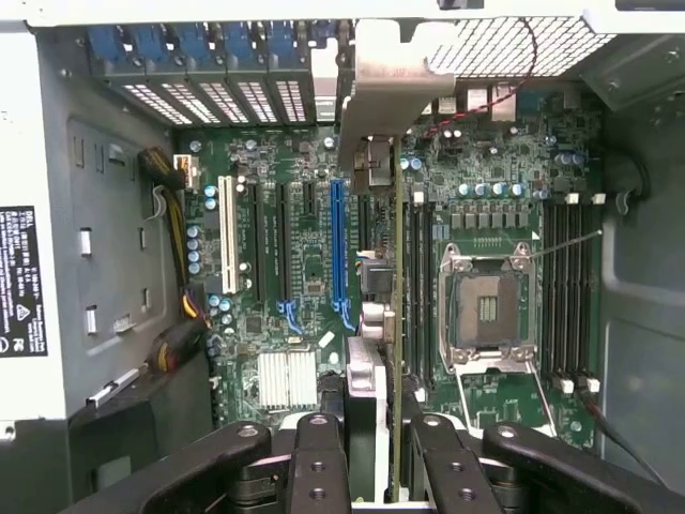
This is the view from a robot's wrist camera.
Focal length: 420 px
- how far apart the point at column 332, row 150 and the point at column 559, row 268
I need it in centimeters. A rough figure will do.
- about 20 centimeters
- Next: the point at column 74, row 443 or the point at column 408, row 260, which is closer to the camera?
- the point at column 74, row 443
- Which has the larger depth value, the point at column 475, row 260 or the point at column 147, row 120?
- the point at column 475, row 260
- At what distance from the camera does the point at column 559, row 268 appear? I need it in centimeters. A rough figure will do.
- about 32 centimeters
